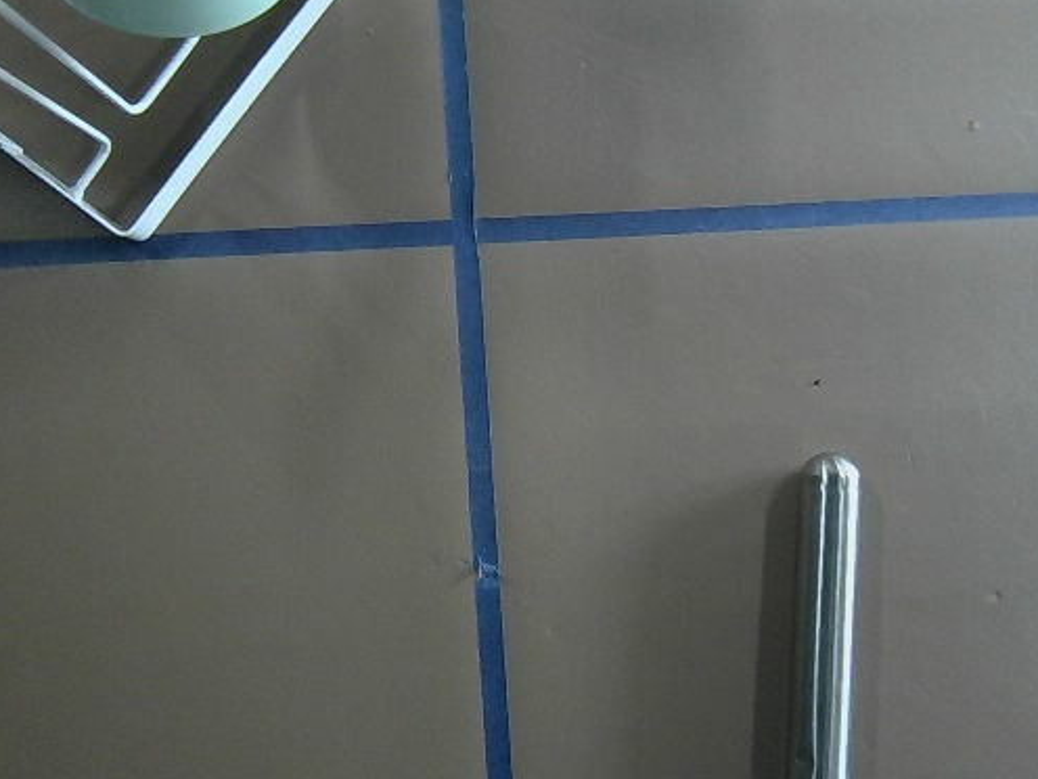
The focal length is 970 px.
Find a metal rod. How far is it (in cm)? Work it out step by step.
Position in the image: (829, 478)
Endpoints: (791, 680), (853, 684)
Size in pixels = √((853 - 791)² + (684 - 680)²) = 62 px
Actual size ≈ 2.5 cm
Depth = focal length · actual size / size in pixels = 970 · 2.5 / 62 = 39.1 cm
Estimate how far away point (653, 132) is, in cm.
38.2
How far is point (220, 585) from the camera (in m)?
0.373
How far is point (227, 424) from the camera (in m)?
0.372
